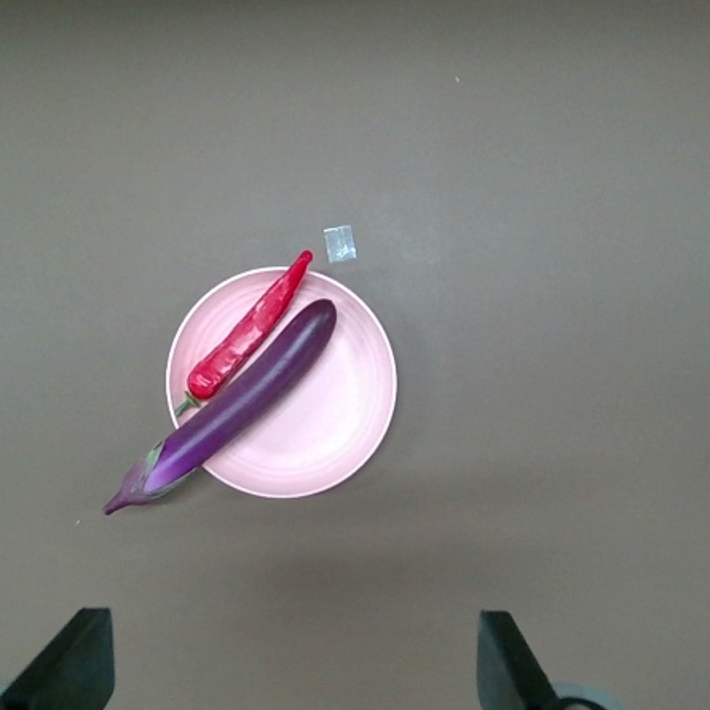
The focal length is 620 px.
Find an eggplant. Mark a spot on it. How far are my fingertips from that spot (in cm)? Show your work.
Where the fingertips would meet: pixel (298, 623), depth ≈ 16.4 cm
Eggplant: pixel (280, 367), depth ≈ 50.0 cm
Ahead = object depth - fingertip depth = 50.0 - 16.4 = 33.6 cm
Right of the fingertips ≈ -3.6 cm
Down from the fingertips ≈ -8.0 cm
Straight-line distance = sqrt(ahead^2 + right^2 + down^2) = sqrt(33.6^2 + (-3.6)^2 + (-8.0)^2) = 34.7 cm
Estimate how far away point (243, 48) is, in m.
0.538
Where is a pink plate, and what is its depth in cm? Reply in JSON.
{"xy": [323, 431], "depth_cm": 54.4}
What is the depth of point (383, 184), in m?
0.539
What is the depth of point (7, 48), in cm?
54.6
